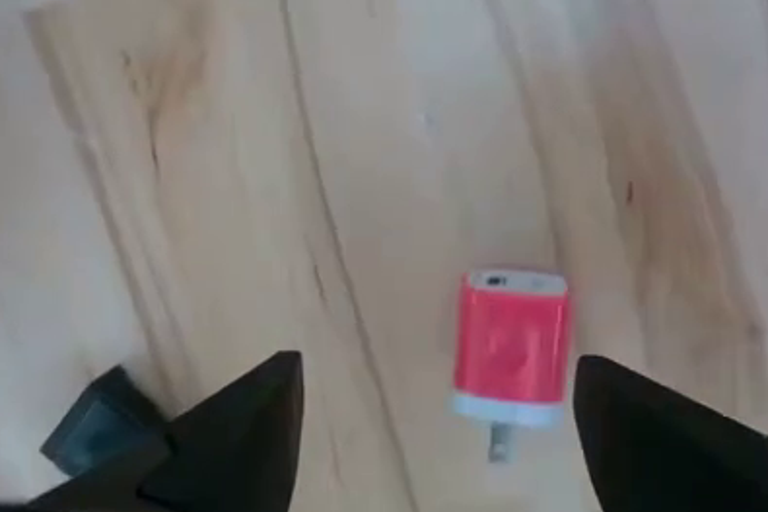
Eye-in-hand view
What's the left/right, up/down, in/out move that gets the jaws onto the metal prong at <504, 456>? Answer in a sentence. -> Travel 0.027 m to the right, 0.064 m down and 0.064 m forward.
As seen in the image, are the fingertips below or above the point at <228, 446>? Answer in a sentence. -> In the image, the fingertips are above the point at <228, 446>.
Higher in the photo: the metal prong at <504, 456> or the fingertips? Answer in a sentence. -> The fingertips are higher in the photo.
